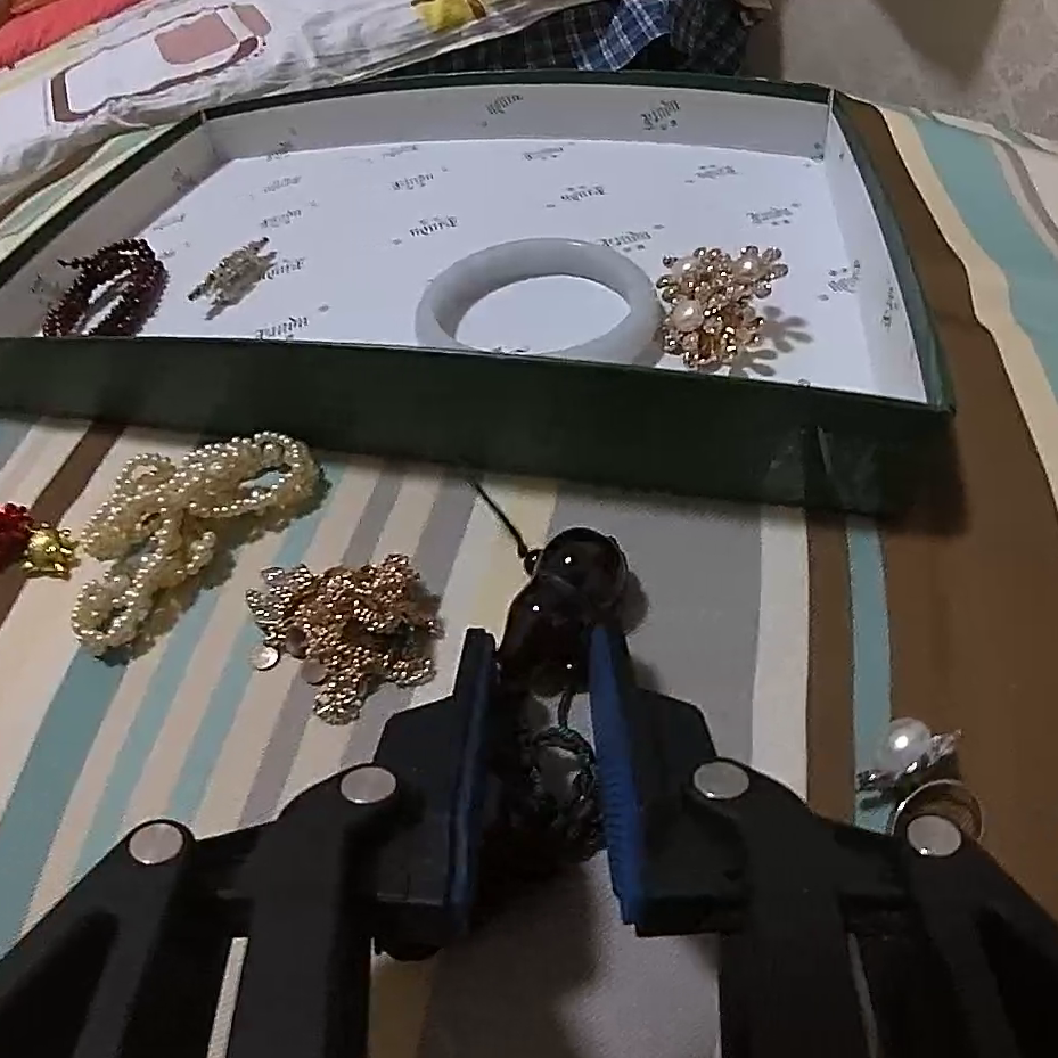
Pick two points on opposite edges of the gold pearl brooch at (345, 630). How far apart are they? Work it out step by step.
Real size ≈ 2.9 cm
Edges: (338, 567), (356, 717)
Apparent size = √((356 - 338)² + (717 - 567)²) = 151 px
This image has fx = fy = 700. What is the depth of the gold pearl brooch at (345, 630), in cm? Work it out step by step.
Depth = focal length × real size / apparent size = 700 × 2.9 / 151 = 13.4 cm
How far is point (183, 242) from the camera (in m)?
0.273
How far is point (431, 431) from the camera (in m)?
0.157
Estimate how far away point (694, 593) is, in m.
0.138
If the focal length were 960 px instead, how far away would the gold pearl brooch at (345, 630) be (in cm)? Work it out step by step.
Depth = focal length × real size / apparent size = 960 × 2.9 / 151 = 18.4 cm
